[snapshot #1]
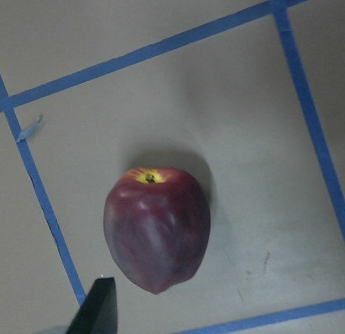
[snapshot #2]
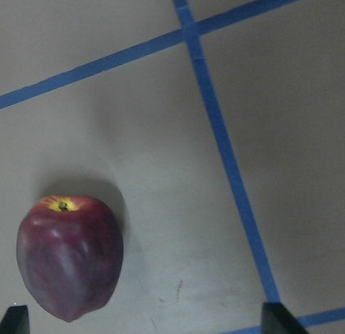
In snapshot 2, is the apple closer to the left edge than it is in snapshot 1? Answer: Yes.
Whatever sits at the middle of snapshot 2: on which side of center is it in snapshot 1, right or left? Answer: Right.
